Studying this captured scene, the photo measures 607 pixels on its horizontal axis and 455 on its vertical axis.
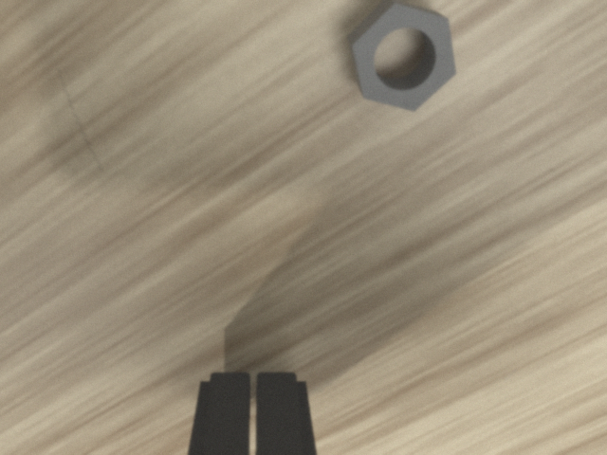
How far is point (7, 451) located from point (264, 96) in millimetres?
89

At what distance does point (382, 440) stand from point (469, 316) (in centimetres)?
3.3

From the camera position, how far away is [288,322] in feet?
0.359

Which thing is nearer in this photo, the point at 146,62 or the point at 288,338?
the point at 146,62

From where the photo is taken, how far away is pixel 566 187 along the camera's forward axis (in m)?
0.100

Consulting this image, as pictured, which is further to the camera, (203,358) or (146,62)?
(203,358)

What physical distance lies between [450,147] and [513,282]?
29 mm

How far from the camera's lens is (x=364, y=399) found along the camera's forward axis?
119 millimetres

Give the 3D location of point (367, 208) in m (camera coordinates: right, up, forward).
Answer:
(0.010, 0.003, 0.100)

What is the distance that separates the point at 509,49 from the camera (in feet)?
0.292

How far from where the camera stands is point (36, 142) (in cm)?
9.2

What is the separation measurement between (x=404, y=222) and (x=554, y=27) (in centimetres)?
3.6

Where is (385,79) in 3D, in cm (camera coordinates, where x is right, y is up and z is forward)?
(1.2, 2.1, 8.9)

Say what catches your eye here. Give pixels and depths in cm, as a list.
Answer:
- nut [426, 71]: 8.5 cm

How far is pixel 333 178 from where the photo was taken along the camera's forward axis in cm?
9.7

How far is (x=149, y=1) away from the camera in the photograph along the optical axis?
0.274 feet

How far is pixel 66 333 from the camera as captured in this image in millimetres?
108
